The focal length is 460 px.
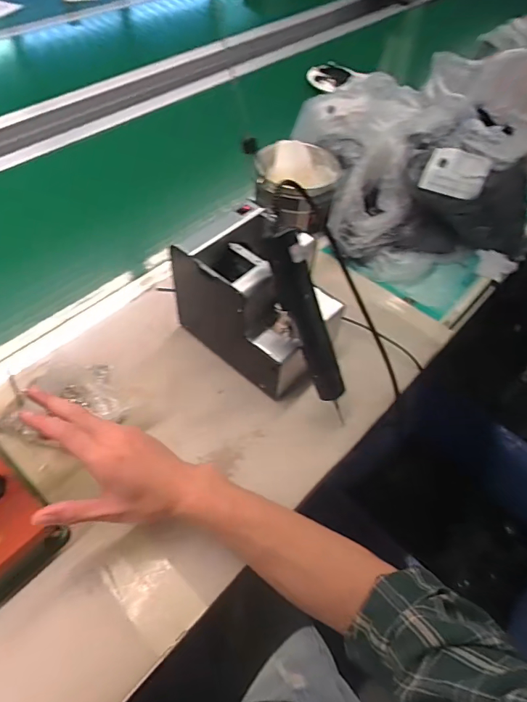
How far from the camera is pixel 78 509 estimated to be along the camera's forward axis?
0.389 meters

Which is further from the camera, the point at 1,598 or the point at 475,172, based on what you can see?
the point at 475,172

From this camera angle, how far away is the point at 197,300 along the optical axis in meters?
0.563

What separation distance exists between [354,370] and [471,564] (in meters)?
0.745

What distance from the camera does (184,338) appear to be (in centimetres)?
61.1

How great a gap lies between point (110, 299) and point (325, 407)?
0.355m

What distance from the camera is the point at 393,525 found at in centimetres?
134.9

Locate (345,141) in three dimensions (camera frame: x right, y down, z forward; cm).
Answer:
(13.7, -34.9, 76.9)

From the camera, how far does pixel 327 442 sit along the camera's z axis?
544mm

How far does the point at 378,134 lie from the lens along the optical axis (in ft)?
2.353

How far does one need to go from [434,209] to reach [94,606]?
26.28 inches

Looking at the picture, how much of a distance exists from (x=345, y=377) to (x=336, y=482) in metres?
0.354

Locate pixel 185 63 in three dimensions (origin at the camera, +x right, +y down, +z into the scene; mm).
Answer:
(-195, -721, 1156)

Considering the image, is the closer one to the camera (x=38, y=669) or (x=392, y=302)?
(x=38, y=669)

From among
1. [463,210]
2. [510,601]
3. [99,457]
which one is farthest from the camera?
[510,601]

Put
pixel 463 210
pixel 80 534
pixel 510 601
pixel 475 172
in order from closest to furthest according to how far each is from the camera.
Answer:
pixel 80 534 < pixel 475 172 < pixel 463 210 < pixel 510 601

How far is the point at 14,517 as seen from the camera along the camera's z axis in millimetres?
425

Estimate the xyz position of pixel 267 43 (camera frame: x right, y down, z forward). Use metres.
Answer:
(0.011, -0.825, 1.236)

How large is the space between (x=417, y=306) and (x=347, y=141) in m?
0.308

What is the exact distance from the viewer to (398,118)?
723mm

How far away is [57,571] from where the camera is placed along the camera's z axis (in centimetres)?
44.1

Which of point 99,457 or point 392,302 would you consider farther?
point 392,302

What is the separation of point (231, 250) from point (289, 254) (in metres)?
0.109
